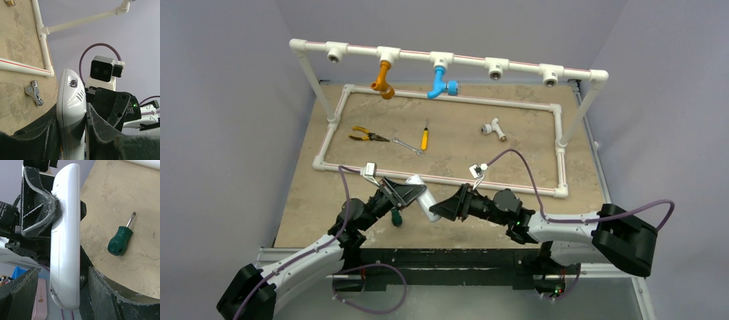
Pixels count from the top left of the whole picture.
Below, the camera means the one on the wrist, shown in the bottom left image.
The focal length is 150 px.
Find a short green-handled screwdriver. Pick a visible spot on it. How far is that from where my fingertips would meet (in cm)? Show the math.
Where the fingertips would meet: pixel (62, 270), depth ≈ 14.8 cm
Short green-handled screwdriver: pixel (119, 243), depth ≈ 28.9 cm
Ahead = object depth - fingertip depth = 28.9 - 14.8 = 14.1 cm
Right of the fingertips ≈ 10.9 cm
Down from the fingertips ≈ -2.8 cm
Straight-line distance = √(ahead² + right² + down²) = √(14.1² + 10.9² + (-2.8)²) = 18.0 cm
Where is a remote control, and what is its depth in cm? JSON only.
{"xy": [65, 246], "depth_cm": 13.1}
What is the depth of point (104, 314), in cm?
8.9
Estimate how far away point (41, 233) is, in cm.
20.2
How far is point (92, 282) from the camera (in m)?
0.12
